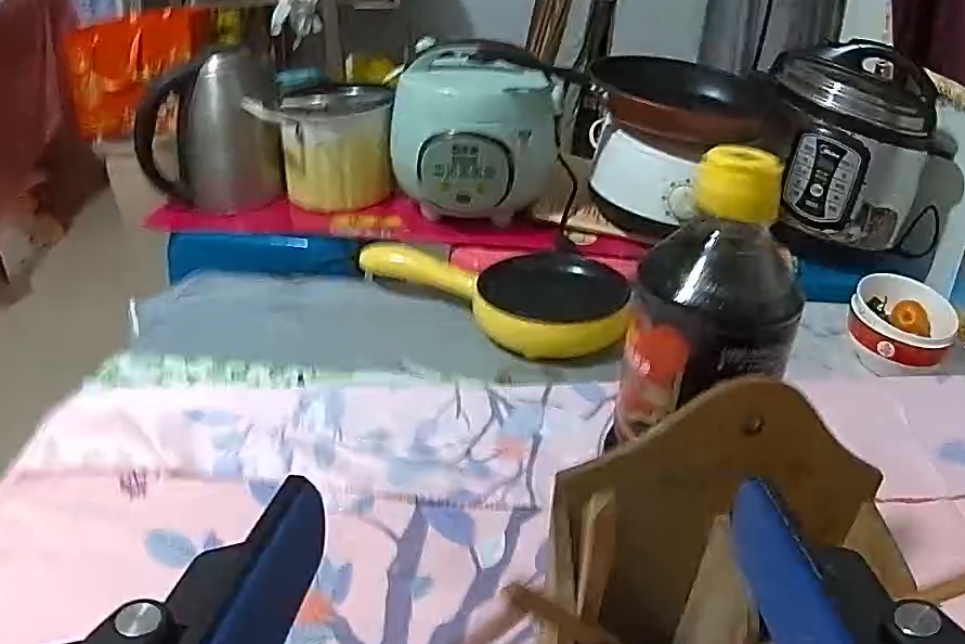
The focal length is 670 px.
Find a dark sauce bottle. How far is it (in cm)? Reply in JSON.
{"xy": [708, 312], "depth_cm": 25.8}
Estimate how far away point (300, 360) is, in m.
0.58
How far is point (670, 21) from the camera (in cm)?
200.9
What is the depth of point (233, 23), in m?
1.72
